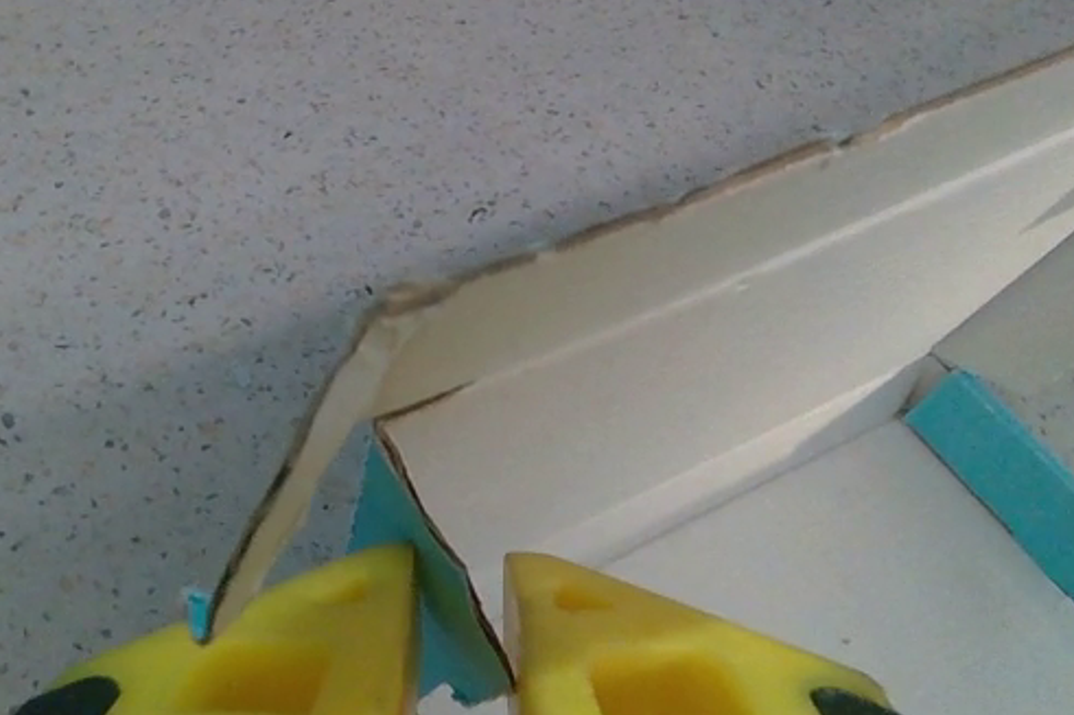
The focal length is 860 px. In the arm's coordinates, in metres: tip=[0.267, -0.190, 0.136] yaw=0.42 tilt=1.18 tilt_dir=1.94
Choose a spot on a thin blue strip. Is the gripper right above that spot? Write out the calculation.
Thin blue strip: at (1055, 517)
Spot straight below the gripper: (462, 597)
Error right in the picture ≈ 0.176 m
Error up in the picture ≈ 0.069 m
Picture right, in the arm's axes = (cos(yaw), sin(yaw)) = (cos(0.42), sin(0.42)) = (0.913, 0.408)
Picture up, in the arm's axes = (-sin(yaw), cos(yaw)) = (-0.408, 0.913)
Move = error right × picture right + error up × picture up = 0.176 × (0.913, 0.408) + 0.069 × (-0.408, 0.913) = (0.133, 0.135) m
New position = tip + move = (0.267, -0.190) + (0.133, 0.135) = (0.400, -0.055) m
Length of the move = √(0.133² + 0.135²) = 0.190 m
Lined up (within 0.02 m)? 0.190 ≥ 0.02, so no
